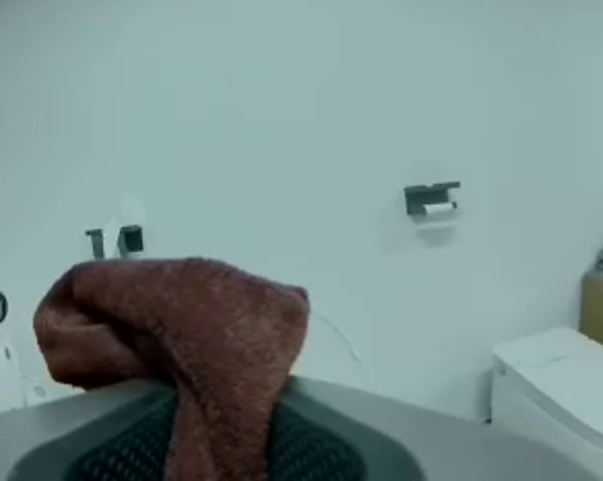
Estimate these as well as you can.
Along the viewing direction, how far away is the point at <166, 81>?
(A) 38.9 inches
(B) 12.5 inches
(C) 22.0 inches
(D) 7.0 inches
Answer: (A) 38.9 inches
what depth is the point at <250, 203> at
(A) 42.1 inches
(B) 92.1 inches
(C) 8.8 inches
(D) 19.3 inches
Answer: (A) 42.1 inches
Give me the depth of the point at <250, 335>.
(A) 5.1 inches
(B) 8.1 inches
(C) 3.3 inches
Answer: (C) 3.3 inches
Say the depth of the point at <399, 42>.
(A) 282.0 inches
(B) 42.7 inches
(C) 150.4 inches
(D) 80.2 inches
Answer: (B) 42.7 inches
What is the true 3D distance from the point at <399, 42> to the point at <17, 312>?
(A) 52.7 inches
(B) 76.7 inches
Answer: (B) 76.7 inches
So how far away from us is the point at <275, 209> in this picture?
(A) 42.6 inches
(B) 85.0 inches
Answer: (A) 42.6 inches
How far would I have to move to get from the point at <166, 81> to the point at <275, 209> in a straight line?
(A) 44.0 inches
(B) 25.0 inches
Answer: (B) 25.0 inches
